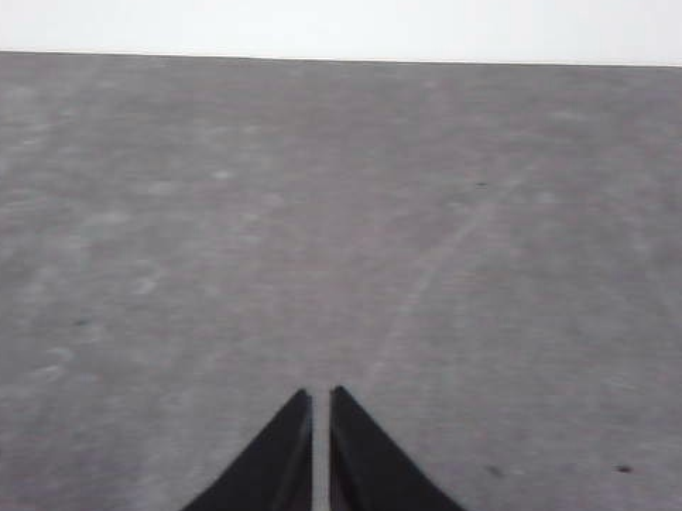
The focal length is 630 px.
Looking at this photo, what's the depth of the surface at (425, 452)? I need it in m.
0.262 metres

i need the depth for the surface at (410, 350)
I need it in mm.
313 millimetres

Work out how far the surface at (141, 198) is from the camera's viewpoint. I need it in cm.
42.3 centimetres

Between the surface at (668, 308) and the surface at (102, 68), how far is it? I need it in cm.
54.3 centimetres

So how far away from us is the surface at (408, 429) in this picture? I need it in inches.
10.7 inches

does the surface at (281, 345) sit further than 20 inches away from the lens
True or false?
false

